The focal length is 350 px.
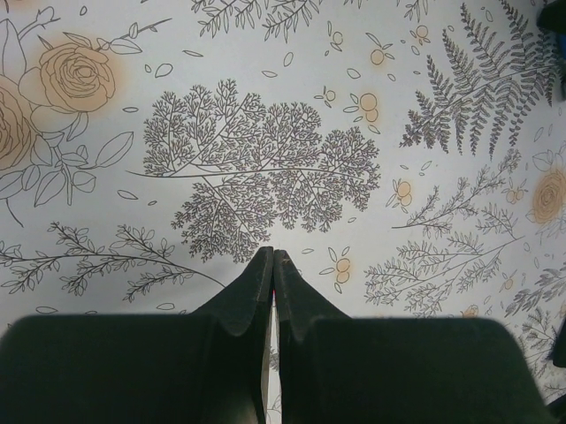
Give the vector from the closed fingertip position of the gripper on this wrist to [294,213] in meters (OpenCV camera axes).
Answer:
(0.012, -0.019, 0.041)

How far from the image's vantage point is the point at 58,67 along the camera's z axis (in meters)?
0.135

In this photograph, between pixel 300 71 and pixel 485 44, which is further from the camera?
pixel 485 44

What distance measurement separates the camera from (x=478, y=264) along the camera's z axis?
262 millimetres

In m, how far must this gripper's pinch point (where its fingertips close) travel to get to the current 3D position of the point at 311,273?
0.061

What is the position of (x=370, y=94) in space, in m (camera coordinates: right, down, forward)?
(0.052, -0.067, 0.192)

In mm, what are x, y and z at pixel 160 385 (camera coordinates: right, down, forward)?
(-10, 15, 30)

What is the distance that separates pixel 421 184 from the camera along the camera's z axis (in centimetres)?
22.1

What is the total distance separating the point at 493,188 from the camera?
249 mm

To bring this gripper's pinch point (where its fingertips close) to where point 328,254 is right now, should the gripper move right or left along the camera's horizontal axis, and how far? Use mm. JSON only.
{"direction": "right", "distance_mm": 32}

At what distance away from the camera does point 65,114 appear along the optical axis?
0.139 meters

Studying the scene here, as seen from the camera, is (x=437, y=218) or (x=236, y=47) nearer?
(x=236, y=47)

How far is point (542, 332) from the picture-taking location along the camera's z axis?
322 millimetres

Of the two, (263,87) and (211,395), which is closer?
(211,395)

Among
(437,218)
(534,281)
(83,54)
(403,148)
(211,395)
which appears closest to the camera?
(211,395)

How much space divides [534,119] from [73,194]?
0.299 m

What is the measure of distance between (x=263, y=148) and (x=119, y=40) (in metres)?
0.077

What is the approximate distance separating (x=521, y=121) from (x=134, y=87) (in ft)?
0.837

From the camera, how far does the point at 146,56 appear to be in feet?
0.478

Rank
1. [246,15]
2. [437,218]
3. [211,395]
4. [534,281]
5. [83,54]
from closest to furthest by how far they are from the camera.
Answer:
[211,395], [83,54], [246,15], [437,218], [534,281]

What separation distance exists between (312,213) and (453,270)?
13.1 centimetres

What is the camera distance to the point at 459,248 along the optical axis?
0.820 feet

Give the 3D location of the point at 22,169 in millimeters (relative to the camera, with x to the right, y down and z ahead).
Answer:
(-102, -19, 138)

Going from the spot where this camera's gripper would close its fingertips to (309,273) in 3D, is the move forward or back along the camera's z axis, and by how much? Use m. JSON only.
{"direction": "forward", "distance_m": 0.054}

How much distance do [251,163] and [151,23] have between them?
7.4 centimetres

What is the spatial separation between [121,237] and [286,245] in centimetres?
8.5

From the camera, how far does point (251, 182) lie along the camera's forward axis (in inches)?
6.96
